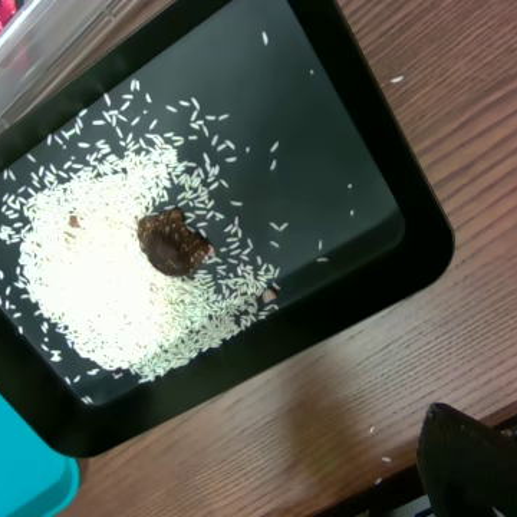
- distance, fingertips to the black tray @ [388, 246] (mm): 221
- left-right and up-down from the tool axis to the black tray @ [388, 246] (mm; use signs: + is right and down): [115, 39]
